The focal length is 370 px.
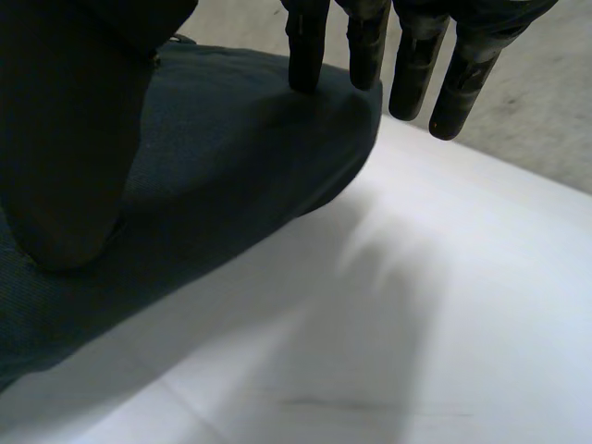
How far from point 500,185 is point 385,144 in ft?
0.465

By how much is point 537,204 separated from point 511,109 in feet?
0.599

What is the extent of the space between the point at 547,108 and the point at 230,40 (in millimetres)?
570

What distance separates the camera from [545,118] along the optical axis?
48.4 cm

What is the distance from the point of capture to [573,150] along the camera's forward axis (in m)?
0.478

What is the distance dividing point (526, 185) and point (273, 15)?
511 mm

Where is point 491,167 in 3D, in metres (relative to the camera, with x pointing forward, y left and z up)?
(0.478, -0.262, 0.068)

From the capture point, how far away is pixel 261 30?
27.02 inches

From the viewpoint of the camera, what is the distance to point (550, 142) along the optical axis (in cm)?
48.9

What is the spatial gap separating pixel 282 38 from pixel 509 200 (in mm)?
491

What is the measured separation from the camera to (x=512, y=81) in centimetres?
49.1

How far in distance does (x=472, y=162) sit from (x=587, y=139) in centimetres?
15.0

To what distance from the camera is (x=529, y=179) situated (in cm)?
47.5

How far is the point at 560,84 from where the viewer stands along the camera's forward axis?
0.464m

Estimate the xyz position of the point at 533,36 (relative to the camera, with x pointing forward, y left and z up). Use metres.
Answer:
(0.464, -0.309, 0.235)

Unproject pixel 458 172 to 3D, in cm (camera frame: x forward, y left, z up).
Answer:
(41.7, -19.0, 5.4)

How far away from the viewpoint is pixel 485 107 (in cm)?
52.0

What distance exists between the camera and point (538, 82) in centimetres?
47.6
